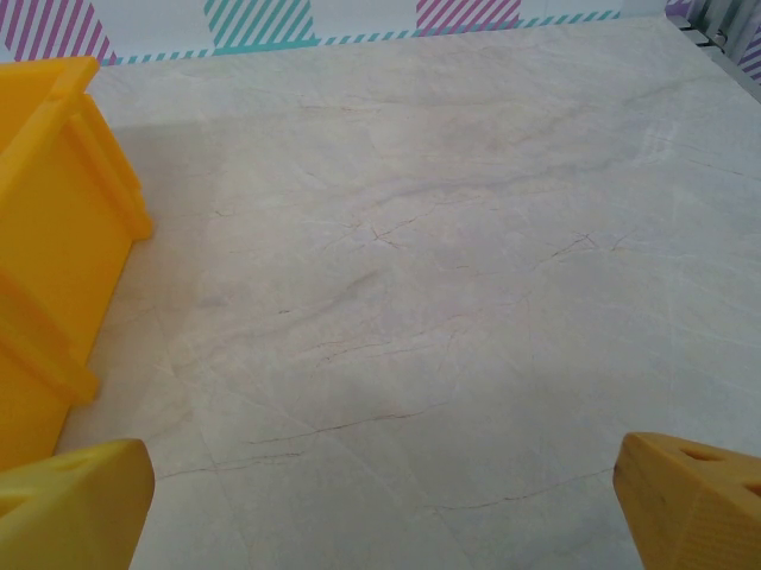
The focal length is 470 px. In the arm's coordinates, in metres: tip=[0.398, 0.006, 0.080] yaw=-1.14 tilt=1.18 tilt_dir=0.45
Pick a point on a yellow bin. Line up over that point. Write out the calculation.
Yellow bin: pixel (73, 208)
Spot straight below the gripper: (393, 545)
Error right in the picture ~ -0.120 m
Error up in the picture ~ 0.107 m
Picture right, in the arm's axes = (cos(yaw), sin(yaw)) = (cos(-1.14), sin(-1.14)) = (0.418, -0.909)
Picture up, in the arm's axes = (-sin(yaw), cos(yaw)) = (0.909, 0.418)
Move = error right * picture right + error up * picture up = -0.120 * (0.418, -0.909) + 0.107 * (0.909, 0.418) = (0.047, 0.154) m
Target = tip + move = (0.398, 0.006) + (0.047, 0.154) = (0.445, 0.160) m
Length of the move = sqrt(0.047**2 + 0.154**2) = 0.161 m
Lined up before the move (within 0.02 m)? 0.161 >= 0.02, so no
